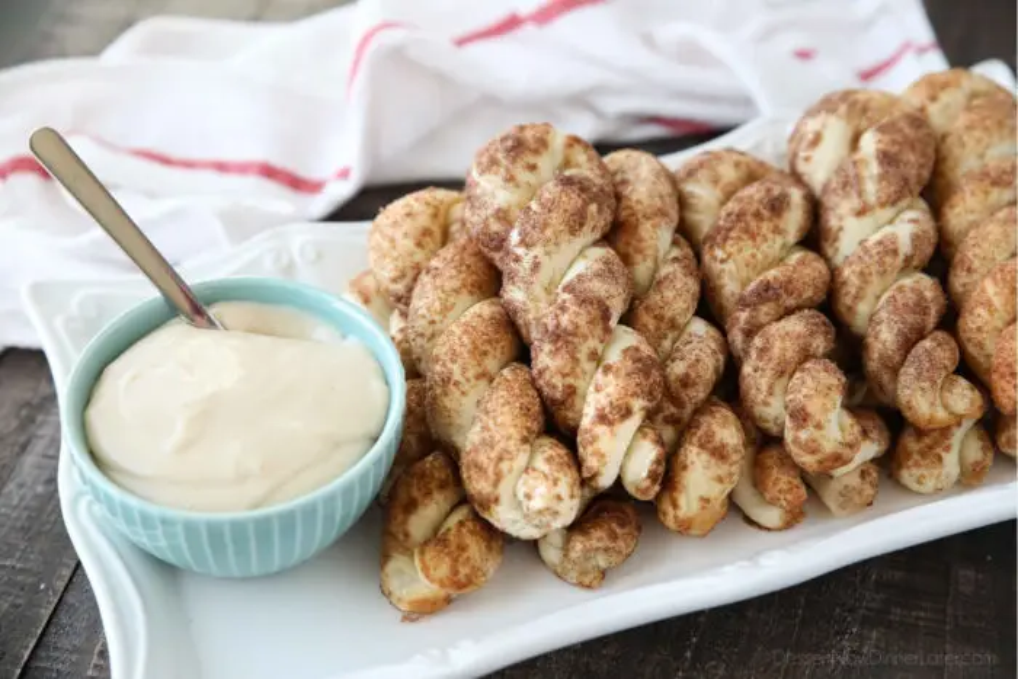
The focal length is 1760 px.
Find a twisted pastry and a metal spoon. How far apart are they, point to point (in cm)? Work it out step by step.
Twisted pastry: pixel (887, 274), depth ≈ 56.0 cm
Metal spoon: pixel (117, 224), depth ≈ 54.0 cm
Offset in the image plane ≈ 24.1 cm
Depth offset = 56.0 - 54.0 = 2.0 cm
Total distance = √(offset in the image plane² + depth offset²) = √(24.1² + 2.0²) = 24.2 cm
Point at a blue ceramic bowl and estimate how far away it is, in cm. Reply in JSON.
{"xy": [239, 528], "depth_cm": 49.4}
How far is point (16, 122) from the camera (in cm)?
71.6
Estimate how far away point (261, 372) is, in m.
0.515
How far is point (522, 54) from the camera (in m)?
0.750
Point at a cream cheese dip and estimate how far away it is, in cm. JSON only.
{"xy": [236, 409], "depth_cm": 50.6}
